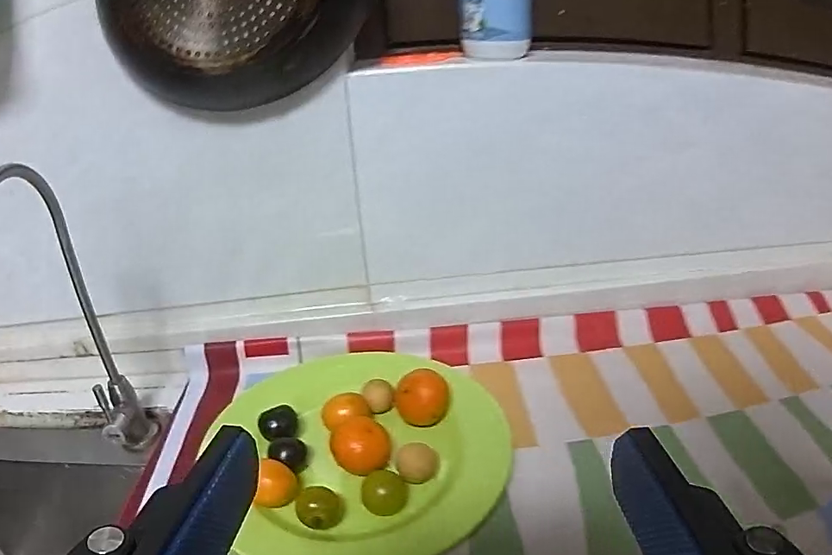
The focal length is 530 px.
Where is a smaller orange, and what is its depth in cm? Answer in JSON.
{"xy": [361, 447], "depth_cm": 32.6}
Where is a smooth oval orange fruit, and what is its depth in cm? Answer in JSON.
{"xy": [347, 405], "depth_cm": 37.0}
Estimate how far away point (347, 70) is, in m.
0.39
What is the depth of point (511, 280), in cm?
48.0
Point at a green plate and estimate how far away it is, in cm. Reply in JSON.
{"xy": [472, 439], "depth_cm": 35.4}
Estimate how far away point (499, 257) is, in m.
0.47
